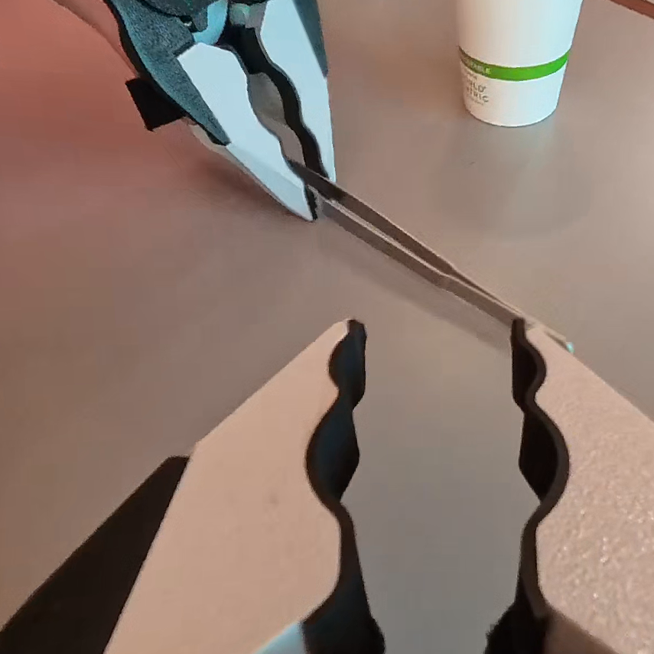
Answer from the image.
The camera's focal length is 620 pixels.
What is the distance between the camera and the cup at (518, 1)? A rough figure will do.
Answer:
335 mm
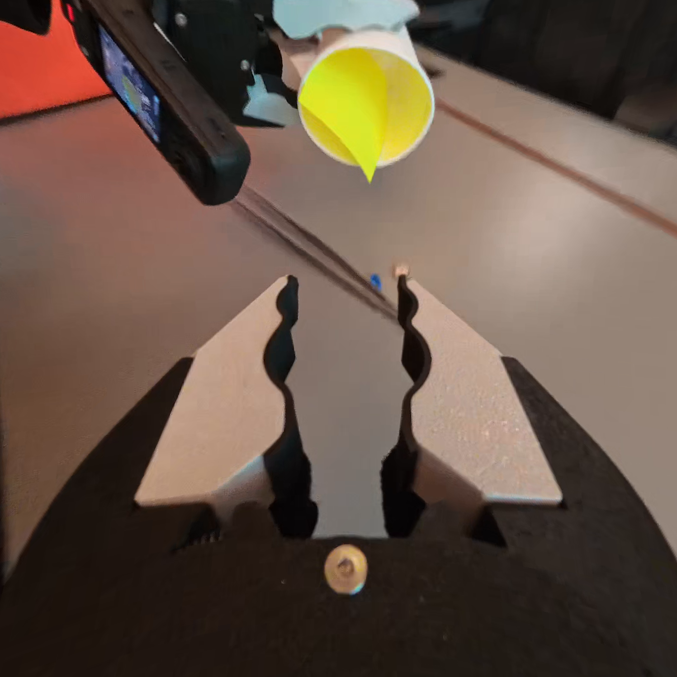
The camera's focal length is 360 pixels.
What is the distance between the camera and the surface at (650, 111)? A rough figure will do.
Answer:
509 mm
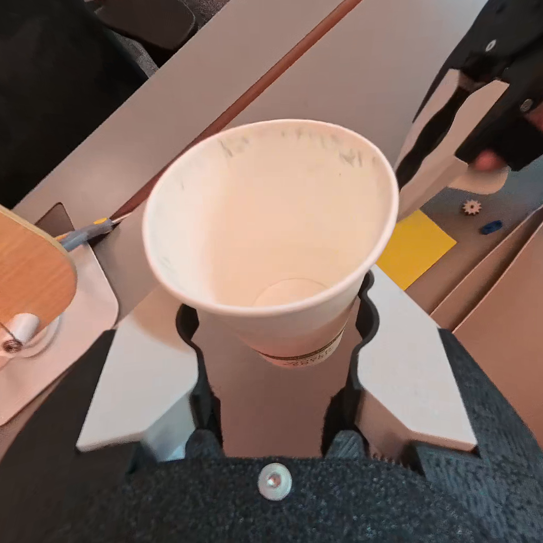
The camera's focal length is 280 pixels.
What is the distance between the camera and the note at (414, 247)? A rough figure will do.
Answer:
250 mm
